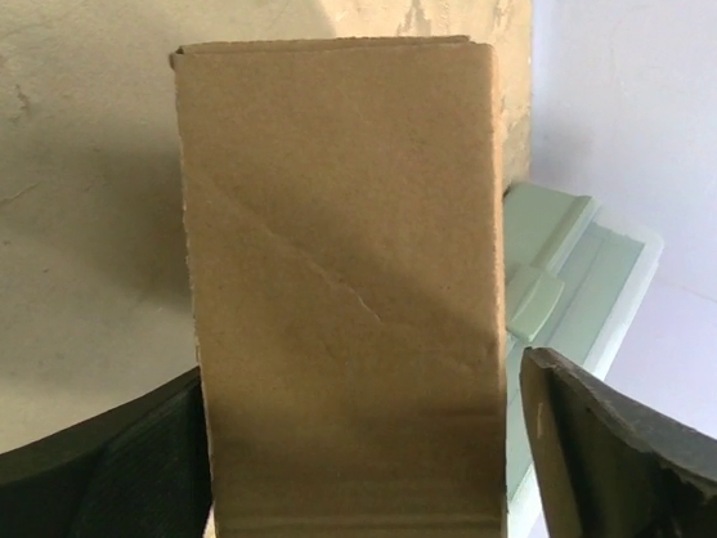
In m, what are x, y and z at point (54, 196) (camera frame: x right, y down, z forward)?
(-0.122, -0.030, 0.235)

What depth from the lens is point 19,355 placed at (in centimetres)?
25.6

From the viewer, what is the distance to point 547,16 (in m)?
0.591

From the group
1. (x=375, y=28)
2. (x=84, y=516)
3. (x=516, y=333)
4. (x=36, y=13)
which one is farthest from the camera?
(x=516, y=333)

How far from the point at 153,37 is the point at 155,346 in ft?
0.542

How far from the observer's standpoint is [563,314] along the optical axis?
60.4 centimetres

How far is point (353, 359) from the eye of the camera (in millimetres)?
104

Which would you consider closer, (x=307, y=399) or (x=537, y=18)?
(x=307, y=399)

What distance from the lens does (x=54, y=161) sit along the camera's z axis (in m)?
0.229

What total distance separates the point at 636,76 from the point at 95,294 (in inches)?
23.14

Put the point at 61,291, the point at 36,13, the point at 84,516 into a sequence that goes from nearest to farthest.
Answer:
the point at 84,516 < the point at 36,13 < the point at 61,291

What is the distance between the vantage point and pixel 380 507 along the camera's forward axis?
0.108 meters

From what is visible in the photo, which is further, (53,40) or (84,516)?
(53,40)

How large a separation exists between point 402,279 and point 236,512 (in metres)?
0.056

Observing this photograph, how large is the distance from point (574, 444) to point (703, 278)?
0.915 metres

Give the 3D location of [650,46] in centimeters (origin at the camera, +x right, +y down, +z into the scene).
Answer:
(31.0, -23.5, 54.9)

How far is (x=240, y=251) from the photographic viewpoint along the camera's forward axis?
4.04 inches

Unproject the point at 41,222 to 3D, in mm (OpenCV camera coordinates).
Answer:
(-127, -19, 236)

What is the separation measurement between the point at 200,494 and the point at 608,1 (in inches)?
23.61

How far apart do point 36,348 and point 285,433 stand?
20.0cm

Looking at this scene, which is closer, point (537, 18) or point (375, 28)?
point (375, 28)

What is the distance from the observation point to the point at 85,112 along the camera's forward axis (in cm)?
22.9

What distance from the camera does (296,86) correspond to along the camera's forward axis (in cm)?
9.7
